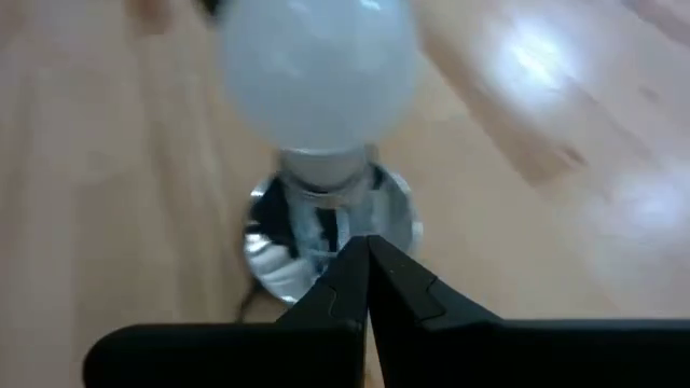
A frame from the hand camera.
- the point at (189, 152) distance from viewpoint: 9.5 in
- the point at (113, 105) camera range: 10.5 in
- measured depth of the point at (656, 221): 8.2 in
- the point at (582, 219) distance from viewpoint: 8.3 in
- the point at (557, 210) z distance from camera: 8.4 in
